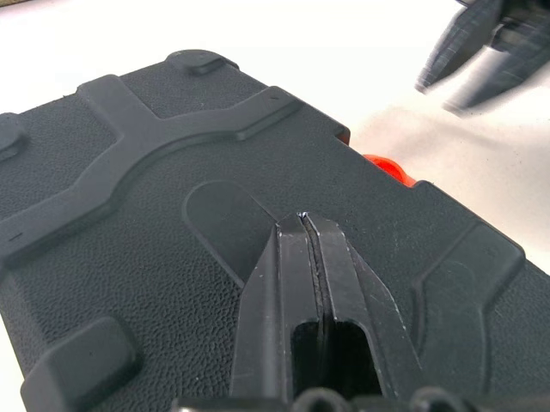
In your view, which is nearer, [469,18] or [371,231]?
[371,231]

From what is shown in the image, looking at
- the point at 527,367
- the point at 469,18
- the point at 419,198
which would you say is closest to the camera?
the point at 527,367

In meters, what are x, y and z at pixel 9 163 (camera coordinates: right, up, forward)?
(-0.111, 0.018, 0.139)

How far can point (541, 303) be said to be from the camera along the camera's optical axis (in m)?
0.108

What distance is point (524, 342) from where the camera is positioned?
0.331ft

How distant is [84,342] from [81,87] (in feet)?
0.465

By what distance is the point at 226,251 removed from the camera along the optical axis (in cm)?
10.9

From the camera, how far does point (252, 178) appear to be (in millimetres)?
134

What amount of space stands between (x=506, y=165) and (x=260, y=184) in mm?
177

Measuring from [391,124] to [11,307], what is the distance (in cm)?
23.0

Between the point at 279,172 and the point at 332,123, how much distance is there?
1.67 inches

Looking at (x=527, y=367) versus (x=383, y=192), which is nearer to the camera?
(x=527, y=367)

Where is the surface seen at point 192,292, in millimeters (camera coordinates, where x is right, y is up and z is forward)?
(-25, -26, 101)

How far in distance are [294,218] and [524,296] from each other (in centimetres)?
8.3

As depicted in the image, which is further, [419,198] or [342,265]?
[419,198]

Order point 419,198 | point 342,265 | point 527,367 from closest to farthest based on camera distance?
point 342,265, point 527,367, point 419,198

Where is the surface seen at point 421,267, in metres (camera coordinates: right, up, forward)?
(0.049, -0.020, 0.112)

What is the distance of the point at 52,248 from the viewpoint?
0.111 meters

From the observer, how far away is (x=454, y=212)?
0.127m

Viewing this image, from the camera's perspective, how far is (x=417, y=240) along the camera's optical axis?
0.118 metres

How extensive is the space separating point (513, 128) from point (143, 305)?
0.267 m

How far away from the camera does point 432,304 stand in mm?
104

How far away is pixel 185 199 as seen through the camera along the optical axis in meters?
0.125
